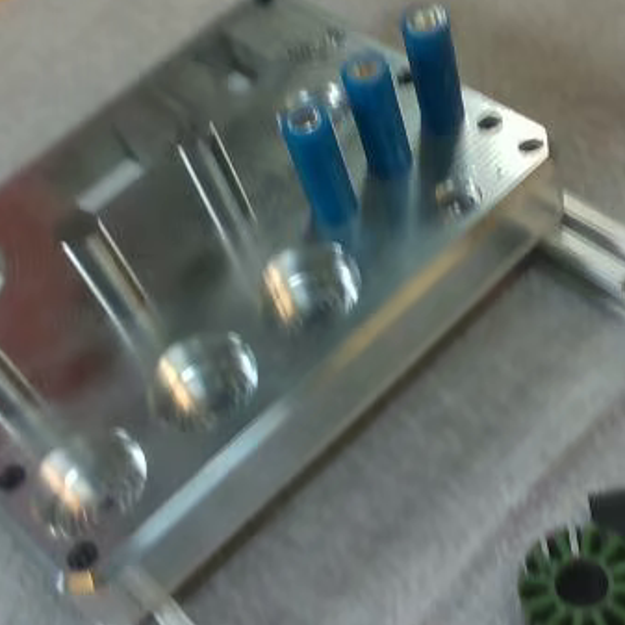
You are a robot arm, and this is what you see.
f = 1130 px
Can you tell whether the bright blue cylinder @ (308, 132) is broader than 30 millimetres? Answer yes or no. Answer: No
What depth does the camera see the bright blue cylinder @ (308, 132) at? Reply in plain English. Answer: The distance between the lens and the bright blue cylinder @ (308, 132) is 15.7 inches.
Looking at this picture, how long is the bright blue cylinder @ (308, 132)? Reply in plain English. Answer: The maximum extent of the bright blue cylinder @ (308, 132) is roughly 1.9 inches.
